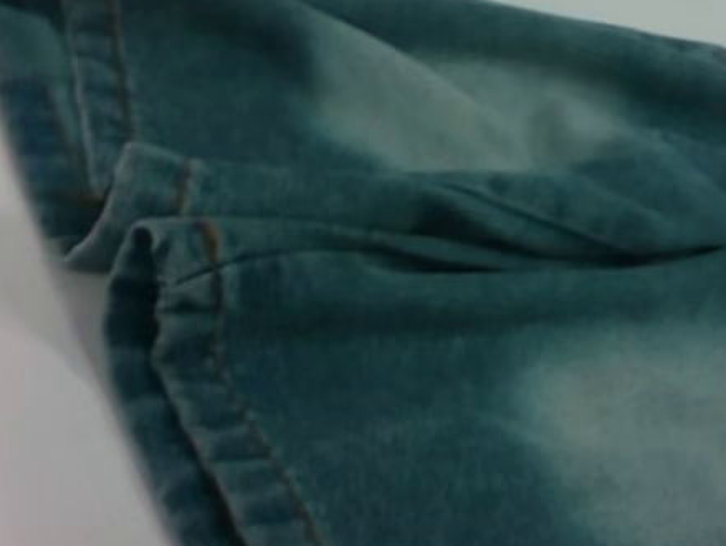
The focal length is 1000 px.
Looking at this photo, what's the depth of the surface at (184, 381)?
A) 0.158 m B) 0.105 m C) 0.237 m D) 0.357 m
C
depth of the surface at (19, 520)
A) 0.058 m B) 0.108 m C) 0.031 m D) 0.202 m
D
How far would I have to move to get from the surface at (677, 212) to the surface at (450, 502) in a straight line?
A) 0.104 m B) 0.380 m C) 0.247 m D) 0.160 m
D
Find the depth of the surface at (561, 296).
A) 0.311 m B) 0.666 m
A
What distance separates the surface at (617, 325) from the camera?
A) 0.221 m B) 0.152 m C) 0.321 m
C
